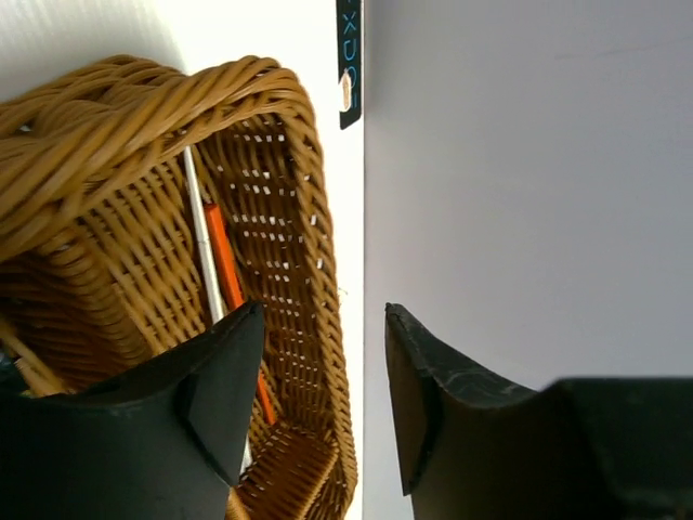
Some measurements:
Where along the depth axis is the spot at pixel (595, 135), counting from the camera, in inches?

10.7 inches.

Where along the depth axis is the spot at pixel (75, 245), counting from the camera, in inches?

3.9 inches.

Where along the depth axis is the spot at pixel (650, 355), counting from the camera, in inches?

13.2 inches.

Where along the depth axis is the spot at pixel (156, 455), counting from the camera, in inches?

2.6 inches.

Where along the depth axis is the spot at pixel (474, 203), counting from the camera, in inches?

13.3 inches.

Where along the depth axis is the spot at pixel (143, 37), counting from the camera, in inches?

6.2 inches.

